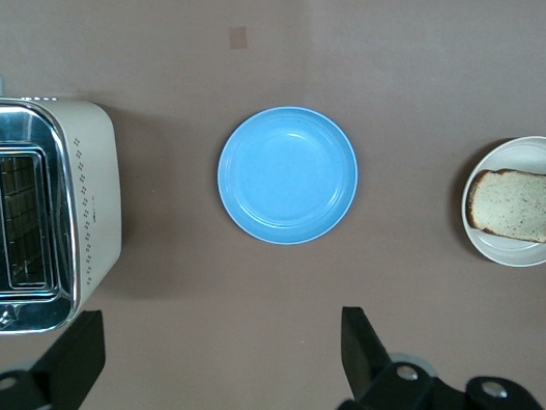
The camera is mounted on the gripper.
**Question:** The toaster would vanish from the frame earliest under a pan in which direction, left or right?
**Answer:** right

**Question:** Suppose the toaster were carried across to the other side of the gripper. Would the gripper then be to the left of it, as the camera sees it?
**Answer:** yes

